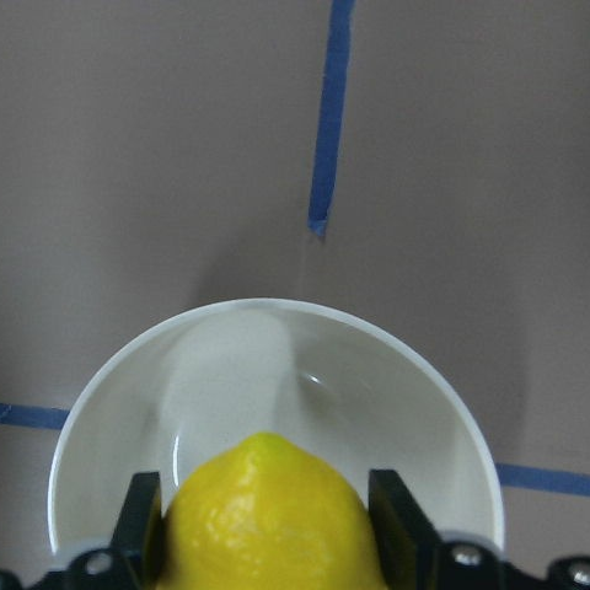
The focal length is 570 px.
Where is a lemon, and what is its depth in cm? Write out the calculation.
Position in the image: (266, 516)
Edges: (167, 511), (365, 511)
Size in pixels = 365 - 167 = 198 px
Real size ≈ 5.2 cm
Distance = focal length · real size / size in pixels = 570 · 5.2 / 198 = 15.0 cm
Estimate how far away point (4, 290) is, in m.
0.270
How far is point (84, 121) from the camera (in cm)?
25.9
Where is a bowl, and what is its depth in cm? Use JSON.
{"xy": [225, 371], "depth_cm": 25.0}
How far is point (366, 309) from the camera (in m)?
0.251
